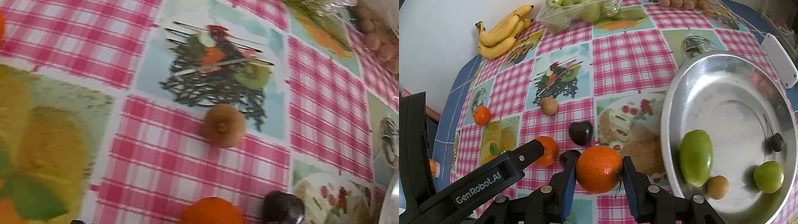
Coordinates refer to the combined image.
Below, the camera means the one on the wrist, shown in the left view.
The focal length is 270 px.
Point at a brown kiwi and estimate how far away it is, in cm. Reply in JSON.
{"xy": [225, 125], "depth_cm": 14.7}
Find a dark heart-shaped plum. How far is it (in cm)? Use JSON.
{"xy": [284, 207], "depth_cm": 14.4}
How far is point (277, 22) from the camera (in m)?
0.226
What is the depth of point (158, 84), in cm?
16.7
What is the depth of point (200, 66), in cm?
18.2
